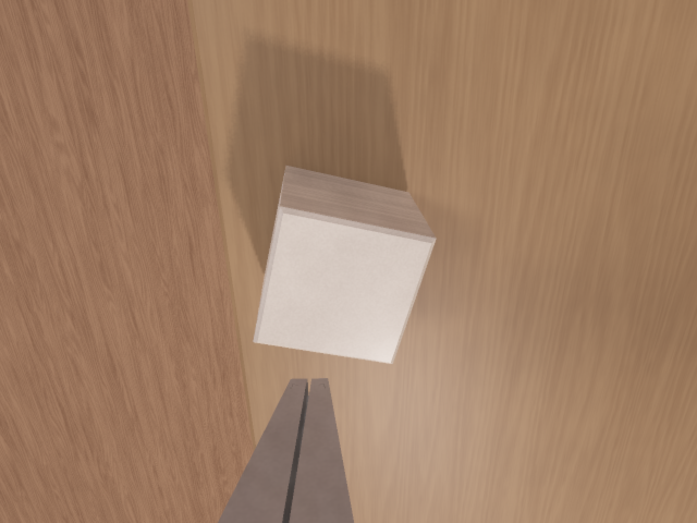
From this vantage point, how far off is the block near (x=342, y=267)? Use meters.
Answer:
0.161 m.
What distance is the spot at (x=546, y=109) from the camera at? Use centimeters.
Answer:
19.5 cm.
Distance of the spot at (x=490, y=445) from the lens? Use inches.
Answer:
10.7 in.
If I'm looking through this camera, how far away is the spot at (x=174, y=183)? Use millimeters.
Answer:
1072 mm.
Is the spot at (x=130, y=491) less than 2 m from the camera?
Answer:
Yes.
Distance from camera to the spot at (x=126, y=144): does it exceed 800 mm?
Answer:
Yes.
